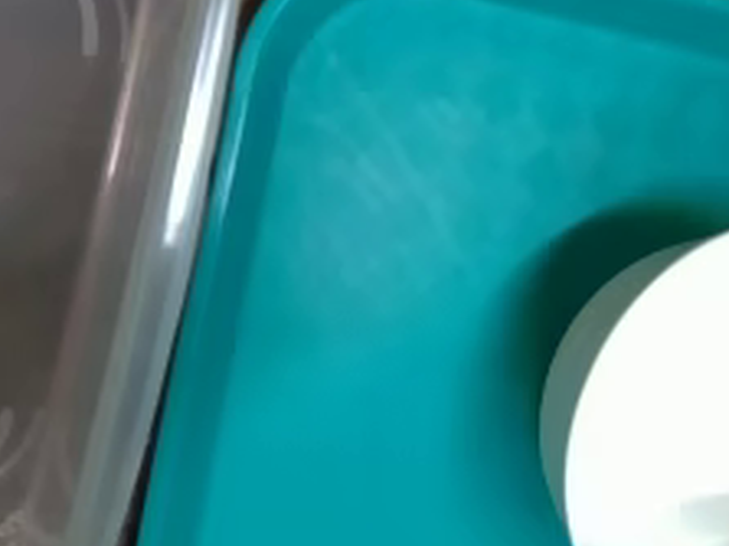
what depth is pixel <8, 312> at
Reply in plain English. Pixel <8, 312> sits about 26.3 centimetres away.
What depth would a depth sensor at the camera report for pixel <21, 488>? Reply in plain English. That's 26.9 centimetres.
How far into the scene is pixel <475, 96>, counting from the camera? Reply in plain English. Estimated at 28.3 centimetres.
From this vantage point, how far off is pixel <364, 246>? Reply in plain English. Maybe 28.2 centimetres.
